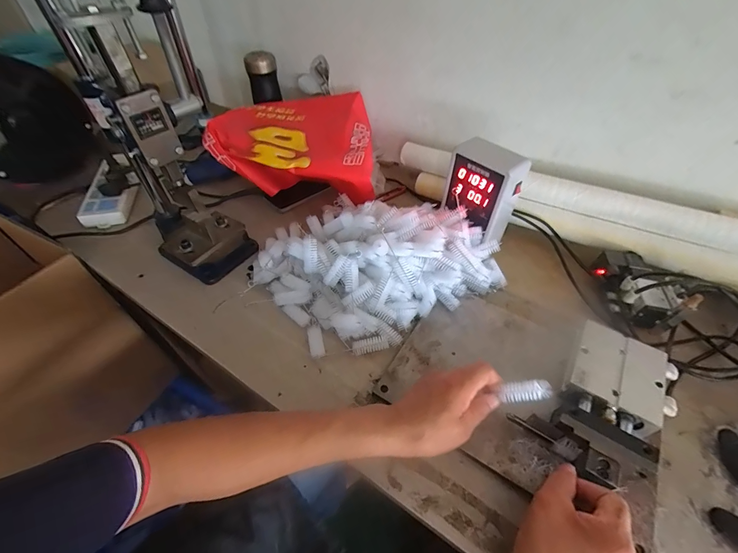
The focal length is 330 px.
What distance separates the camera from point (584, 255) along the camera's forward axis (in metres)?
0.587

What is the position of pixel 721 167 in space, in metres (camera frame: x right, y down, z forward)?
(0.548, -0.170, 0.519)

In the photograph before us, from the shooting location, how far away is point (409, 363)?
0.458 m

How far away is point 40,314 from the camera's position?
550 millimetres

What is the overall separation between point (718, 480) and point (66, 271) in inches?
37.79

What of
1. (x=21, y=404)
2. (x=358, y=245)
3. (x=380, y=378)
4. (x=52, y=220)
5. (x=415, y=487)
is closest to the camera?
(x=415, y=487)

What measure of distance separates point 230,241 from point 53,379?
404 mm

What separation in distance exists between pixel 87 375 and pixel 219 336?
14.34 inches

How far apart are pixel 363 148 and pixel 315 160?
0.095 metres

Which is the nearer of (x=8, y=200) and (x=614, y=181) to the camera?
(x=614, y=181)

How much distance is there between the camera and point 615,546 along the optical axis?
268mm

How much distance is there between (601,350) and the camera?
431 mm

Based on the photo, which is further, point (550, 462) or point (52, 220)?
point (52, 220)

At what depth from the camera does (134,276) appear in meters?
0.588

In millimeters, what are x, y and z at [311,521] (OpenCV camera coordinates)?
(-83, 349, 476)

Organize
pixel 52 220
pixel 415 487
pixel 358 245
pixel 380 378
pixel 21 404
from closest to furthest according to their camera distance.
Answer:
1. pixel 415 487
2. pixel 380 378
3. pixel 358 245
4. pixel 21 404
5. pixel 52 220

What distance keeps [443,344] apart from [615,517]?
9.69 inches

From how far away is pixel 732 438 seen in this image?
390 millimetres

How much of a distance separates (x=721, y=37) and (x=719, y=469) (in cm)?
54.4

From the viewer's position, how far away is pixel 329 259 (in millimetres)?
526

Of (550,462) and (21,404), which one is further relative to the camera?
(21,404)

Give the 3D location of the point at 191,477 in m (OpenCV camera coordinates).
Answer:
(-0.166, 0.189, 0.312)

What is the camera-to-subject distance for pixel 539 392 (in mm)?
358
